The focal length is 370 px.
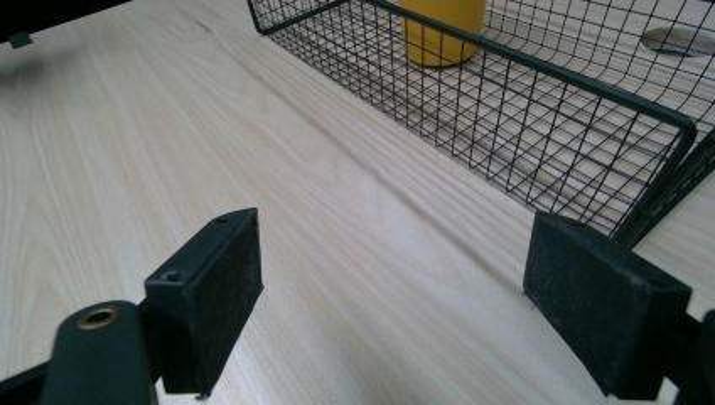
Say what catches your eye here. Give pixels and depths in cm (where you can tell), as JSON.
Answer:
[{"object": "yellow cup", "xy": [437, 37]}, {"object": "light wooden table", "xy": [127, 159], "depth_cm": 26.7}, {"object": "black wire basket", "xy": [540, 108]}]

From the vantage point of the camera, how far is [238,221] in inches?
3.27

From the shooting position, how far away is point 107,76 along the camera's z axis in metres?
0.36

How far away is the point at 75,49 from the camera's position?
413 millimetres

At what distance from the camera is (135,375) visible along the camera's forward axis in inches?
1.78

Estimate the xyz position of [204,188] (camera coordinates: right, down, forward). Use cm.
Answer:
(-9.8, -1.0, 23.6)

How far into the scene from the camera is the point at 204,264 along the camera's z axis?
2.57 inches

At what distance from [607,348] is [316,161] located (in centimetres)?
19.3

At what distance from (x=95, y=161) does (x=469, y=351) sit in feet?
0.93

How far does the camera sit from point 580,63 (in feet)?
0.90

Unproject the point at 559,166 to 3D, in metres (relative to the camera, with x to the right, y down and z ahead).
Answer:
(0.117, -0.022, 0.210)

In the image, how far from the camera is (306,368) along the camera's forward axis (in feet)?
0.51

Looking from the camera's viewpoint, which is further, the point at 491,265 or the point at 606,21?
the point at 606,21

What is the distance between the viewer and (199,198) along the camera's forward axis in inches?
9.10

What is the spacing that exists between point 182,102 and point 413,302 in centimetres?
26.0

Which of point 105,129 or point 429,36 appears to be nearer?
point 429,36

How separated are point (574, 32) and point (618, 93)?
0.23m
